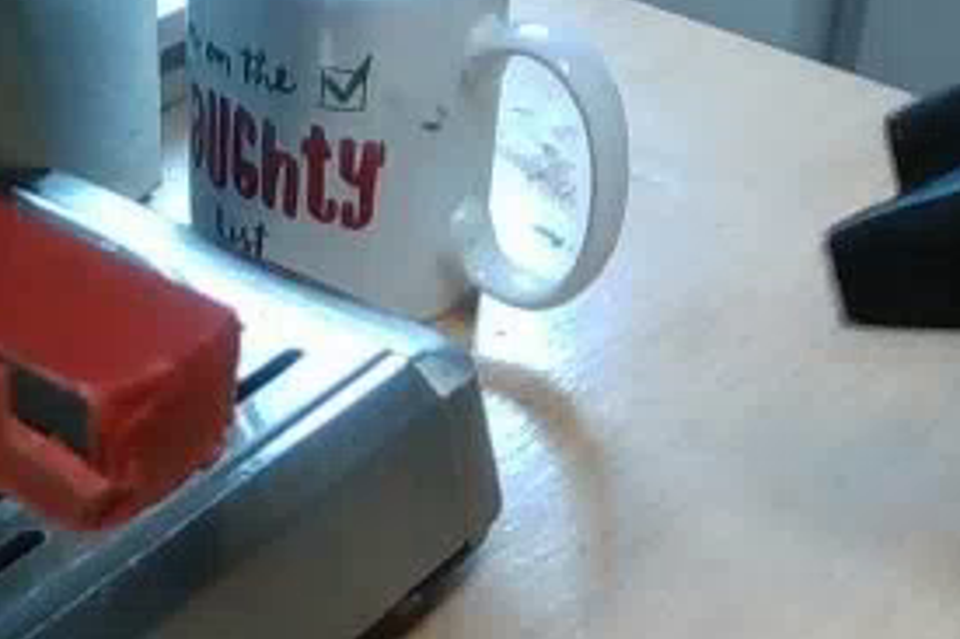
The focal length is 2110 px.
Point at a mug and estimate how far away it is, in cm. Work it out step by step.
Pixel: (350, 40)
Edge pixels: (190, 94), (616, 94)
Apparent size = 616 - 190 = 426 px
Actual size ≈ 10.6 cm
Distance from the camera = focal length · actual size / apparent size = 2110 · 10.6 / 426 = 52.5 cm
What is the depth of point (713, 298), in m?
0.58
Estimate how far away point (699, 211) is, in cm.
61.9
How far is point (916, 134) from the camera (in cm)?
48.3
